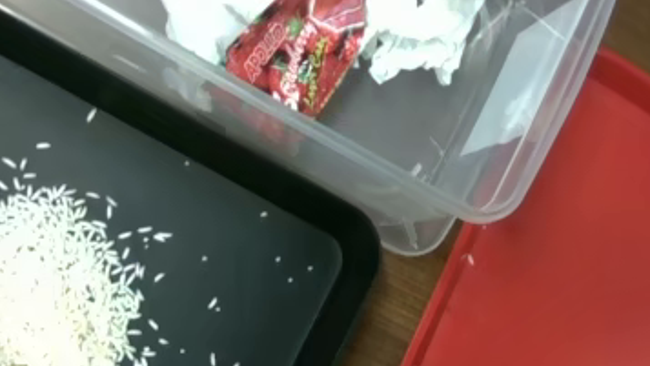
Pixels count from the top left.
the point at (545, 274) distance to camera = 13.3 in
the point at (206, 13) depth estimate = 11.8 in
the point at (97, 292)/the point at (197, 62) farther from lens = the point at (97, 292)
sensor-to-point at (186, 228) distance = 11.9 in
Distance (the point at (545, 274), the point at (97, 292)) = 9.6 in
the point at (113, 122) z-depth = 12.1 in
